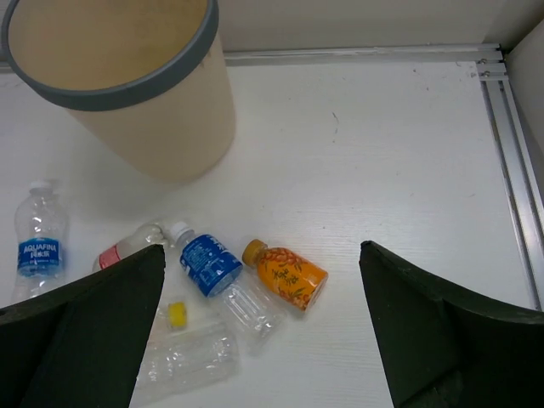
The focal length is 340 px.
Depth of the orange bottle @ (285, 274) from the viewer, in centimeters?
44.1 centimeters.

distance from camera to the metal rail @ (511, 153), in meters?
The metal rail @ (511, 153) sits about 0.545 meters away.

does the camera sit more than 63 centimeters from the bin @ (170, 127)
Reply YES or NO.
NO

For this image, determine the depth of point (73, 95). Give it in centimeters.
Depth: 33.0 centimeters.

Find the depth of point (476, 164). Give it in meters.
That's 0.539 meters.

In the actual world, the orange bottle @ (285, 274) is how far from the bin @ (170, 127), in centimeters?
approx 23.6 centimeters

